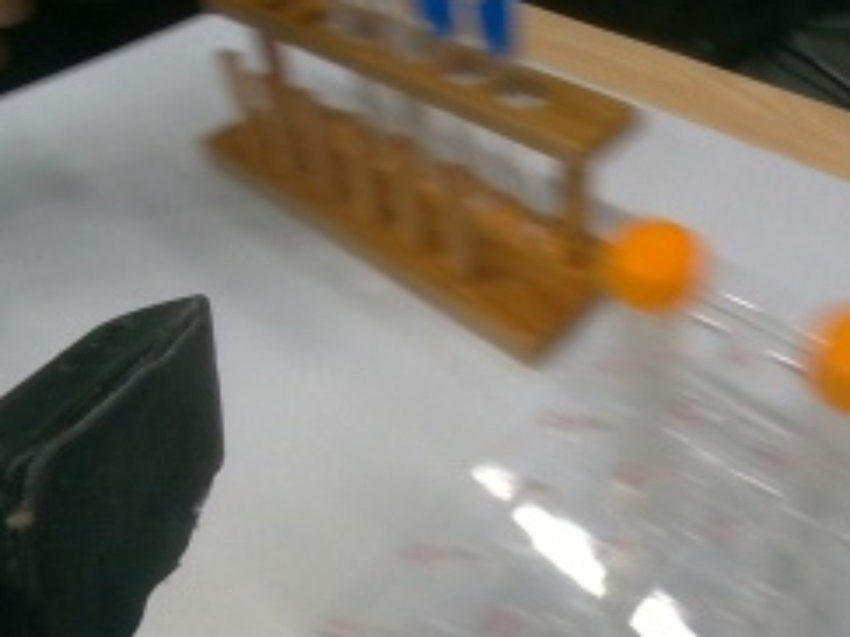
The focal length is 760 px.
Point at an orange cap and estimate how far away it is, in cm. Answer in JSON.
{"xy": [655, 253], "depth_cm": 16.6}
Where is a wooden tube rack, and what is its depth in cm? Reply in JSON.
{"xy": [494, 260], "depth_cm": 32.7}
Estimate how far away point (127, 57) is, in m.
0.530
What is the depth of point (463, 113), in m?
0.293
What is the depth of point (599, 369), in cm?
29.9
